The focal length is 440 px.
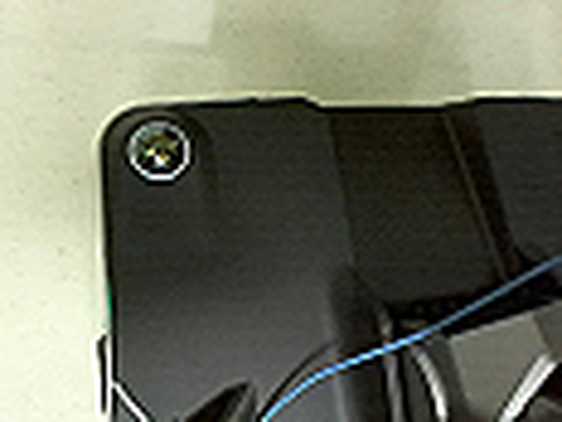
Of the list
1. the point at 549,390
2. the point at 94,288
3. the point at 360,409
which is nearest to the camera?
the point at 549,390

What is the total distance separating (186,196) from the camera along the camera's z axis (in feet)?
1.356

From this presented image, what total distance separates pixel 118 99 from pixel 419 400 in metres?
0.609

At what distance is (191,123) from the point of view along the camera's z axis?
16.72 inches

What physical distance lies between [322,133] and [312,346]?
8.25 inches

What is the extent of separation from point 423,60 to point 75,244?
2.298ft

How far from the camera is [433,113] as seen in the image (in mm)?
545

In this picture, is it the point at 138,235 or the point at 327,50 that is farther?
the point at 327,50

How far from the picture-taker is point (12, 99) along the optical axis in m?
0.676

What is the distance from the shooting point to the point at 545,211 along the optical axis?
0.488m

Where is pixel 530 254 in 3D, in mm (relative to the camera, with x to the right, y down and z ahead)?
(275, 48, 464)

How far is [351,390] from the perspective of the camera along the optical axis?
14.62 inches

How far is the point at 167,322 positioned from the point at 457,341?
23.9 cm

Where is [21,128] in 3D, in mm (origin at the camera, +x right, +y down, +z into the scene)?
(-375, -120, 672)

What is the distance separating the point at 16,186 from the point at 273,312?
18.44 inches

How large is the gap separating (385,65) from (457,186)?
1.329 ft

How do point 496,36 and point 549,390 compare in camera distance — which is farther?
point 496,36

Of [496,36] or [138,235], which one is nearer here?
[138,235]

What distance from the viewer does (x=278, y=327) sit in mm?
392

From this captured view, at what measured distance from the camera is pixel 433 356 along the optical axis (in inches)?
12.74

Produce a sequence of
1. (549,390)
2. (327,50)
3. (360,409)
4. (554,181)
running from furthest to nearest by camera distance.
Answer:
(327,50) → (554,181) → (360,409) → (549,390)

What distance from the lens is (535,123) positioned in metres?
0.519

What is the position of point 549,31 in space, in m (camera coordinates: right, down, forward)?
(0.597, -0.399, 0.934)
